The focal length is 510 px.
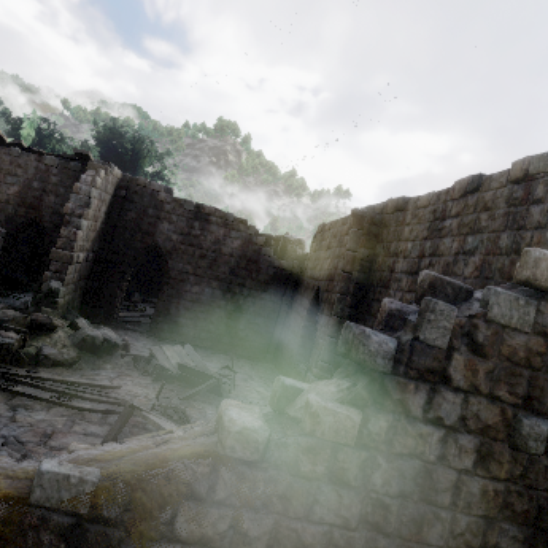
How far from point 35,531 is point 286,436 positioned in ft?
7.93

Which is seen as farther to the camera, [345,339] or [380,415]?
[345,339]

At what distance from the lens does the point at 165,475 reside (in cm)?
482

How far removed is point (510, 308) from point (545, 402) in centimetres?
113

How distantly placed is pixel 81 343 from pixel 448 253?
448 inches

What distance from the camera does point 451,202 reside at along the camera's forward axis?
10.8m

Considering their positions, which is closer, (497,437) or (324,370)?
(497,437)

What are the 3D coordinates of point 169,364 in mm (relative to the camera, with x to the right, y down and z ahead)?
(-3396, 3000, 16850)

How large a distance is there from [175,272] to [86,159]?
6.46 m

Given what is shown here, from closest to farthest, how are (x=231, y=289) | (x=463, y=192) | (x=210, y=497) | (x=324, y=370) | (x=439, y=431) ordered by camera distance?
(x=210, y=497) → (x=439, y=431) → (x=463, y=192) → (x=324, y=370) → (x=231, y=289)

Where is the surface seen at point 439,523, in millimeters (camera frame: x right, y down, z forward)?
(1761, 2645, 5252)

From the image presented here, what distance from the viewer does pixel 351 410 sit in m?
5.07

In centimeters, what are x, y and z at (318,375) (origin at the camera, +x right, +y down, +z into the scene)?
(136, 304, 1498)

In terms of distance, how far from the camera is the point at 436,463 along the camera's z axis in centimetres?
523

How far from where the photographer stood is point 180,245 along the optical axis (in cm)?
2408

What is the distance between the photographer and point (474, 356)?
5.25 m

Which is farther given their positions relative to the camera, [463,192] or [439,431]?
[463,192]

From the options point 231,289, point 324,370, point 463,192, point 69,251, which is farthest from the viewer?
point 231,289

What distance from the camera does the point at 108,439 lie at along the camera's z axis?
9.18 metres

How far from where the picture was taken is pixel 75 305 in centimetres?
2154

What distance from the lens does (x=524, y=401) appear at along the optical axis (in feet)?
17.5

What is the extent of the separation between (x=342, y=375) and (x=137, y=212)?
65.0 ft

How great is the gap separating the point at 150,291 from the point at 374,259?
21655 millimetres
